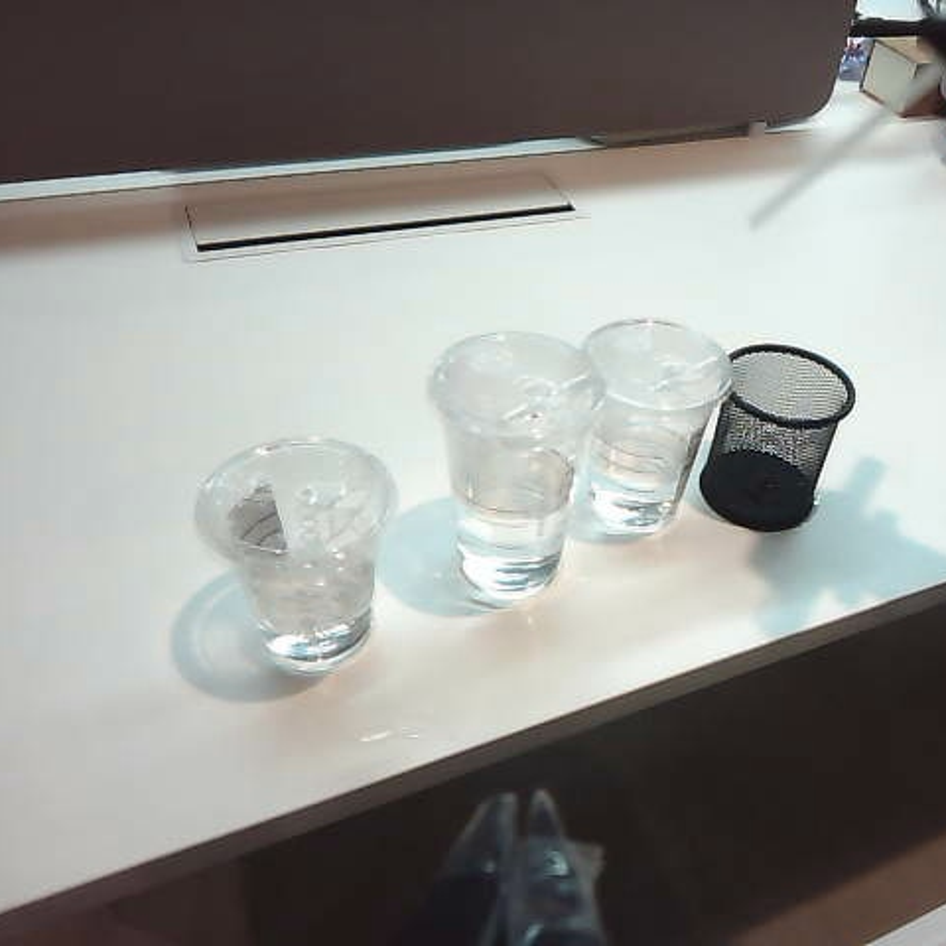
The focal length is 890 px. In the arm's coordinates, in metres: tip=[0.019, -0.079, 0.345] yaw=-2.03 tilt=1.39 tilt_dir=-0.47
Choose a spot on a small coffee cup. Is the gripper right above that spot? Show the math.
Small coffee cup: at (300, 542)
Spot straight below the gripper: below the image
Error right in the image ≈ -0.132 m
Error up in the image ≈ 0.274 m
Image right, in the arm's axes = (cos(yaw), sin(yaw)) = (cos(-2.03), sin(-2.03)) = (-0.443, -0.896)
Image up, in the arm's axes = (-sin(yaw), cos(yaw)) = (0.896, -0.443)
Move = error right · image right + error up · image up = -0.132 · (-0.443, -0.896) + 0.274 · (0.896, -0.443) = (0.304, -0.003) m
Goal = tip + move = (0.019, -0.079) + (0.304, -0.003) = (0.323, -0.082) m
Distance to move = √(0.304² + (-0.003)²) = 0.304 m
Lined up (within 0.02 m)? 0.304 ≥ 0.02, so no
